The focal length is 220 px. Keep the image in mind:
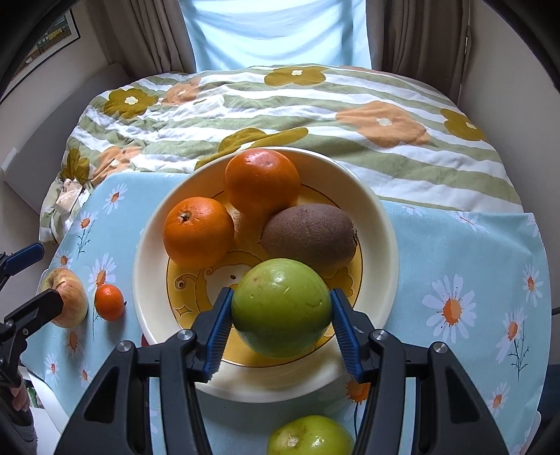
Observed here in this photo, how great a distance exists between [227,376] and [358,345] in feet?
0.30

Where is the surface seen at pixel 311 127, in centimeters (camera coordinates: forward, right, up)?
(50.7, 8.1, 29.3)

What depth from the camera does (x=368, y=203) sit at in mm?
149

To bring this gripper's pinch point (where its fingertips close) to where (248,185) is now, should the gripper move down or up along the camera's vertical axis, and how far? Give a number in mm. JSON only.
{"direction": "up", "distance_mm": 74}

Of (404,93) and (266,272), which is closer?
(266,272)

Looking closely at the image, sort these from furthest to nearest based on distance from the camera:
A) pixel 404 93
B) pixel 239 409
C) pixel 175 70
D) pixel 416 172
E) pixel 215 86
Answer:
1. pixel 175 70
2. pixel 215 86
3. pixel 404 93
4. pixel 416 172
5. pixel 239 409

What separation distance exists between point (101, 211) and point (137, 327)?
8.18 inches

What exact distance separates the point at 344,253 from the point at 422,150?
52.8 centimetres

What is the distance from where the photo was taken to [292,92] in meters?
0.65

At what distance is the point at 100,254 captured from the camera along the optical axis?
0.20 metres

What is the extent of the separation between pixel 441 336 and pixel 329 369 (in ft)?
0.34

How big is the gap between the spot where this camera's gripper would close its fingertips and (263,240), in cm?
4.3

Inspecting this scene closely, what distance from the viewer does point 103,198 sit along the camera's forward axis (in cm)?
25.5

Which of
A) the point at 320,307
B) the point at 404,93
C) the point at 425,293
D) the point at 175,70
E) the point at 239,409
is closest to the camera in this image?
the point at 320,307

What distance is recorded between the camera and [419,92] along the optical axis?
0.62 metres

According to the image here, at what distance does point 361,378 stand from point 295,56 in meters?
1.46

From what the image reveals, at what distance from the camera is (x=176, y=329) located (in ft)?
0.46

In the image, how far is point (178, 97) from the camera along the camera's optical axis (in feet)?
2.65

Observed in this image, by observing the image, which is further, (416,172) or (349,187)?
(416,172)

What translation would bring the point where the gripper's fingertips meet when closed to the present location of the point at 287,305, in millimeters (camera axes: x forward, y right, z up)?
(-40, 2, 8)

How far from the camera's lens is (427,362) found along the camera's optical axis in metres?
0.06

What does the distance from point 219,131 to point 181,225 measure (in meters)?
0.58

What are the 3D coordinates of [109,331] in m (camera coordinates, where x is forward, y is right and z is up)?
(0.156, -0.180, -0.097)

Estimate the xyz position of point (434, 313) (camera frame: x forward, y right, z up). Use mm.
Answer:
(132, 123, -59)

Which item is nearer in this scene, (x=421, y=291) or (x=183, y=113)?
(x=421, y=291)

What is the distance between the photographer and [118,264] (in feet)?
0.63

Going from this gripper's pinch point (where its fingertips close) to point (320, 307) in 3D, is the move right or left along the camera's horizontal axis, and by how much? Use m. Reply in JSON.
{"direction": "right", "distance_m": 0.017}
